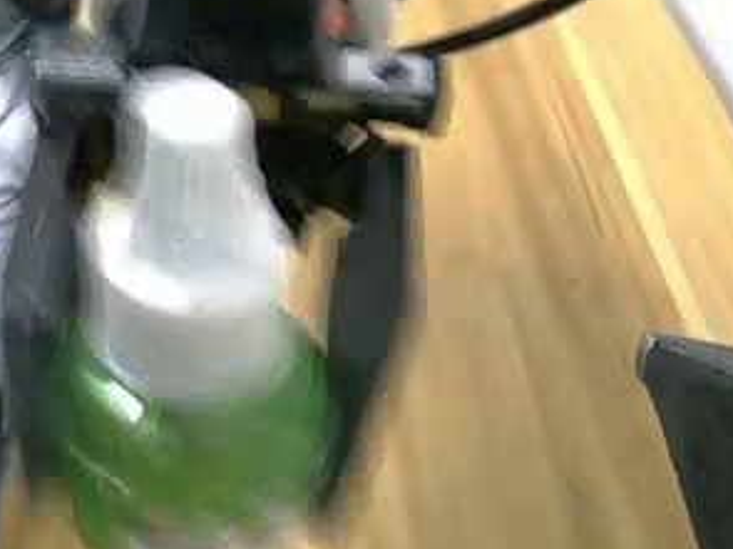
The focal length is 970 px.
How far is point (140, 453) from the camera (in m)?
0.143
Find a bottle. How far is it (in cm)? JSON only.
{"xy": [192, 426], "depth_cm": 14.0}
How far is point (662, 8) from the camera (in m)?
0.436
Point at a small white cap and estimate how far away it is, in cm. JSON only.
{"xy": [187, 242], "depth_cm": 12.7}
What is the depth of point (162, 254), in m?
0.129
